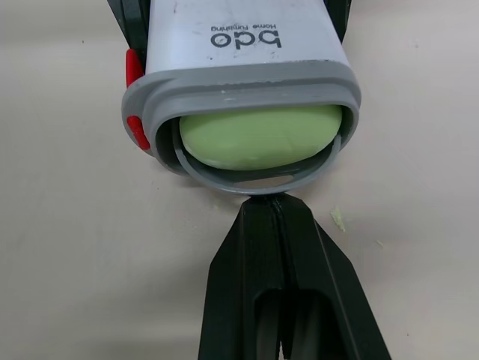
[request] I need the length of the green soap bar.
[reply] about 4.5 cm
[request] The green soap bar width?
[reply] about 1.7 cm
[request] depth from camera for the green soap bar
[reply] about 8.2 cm
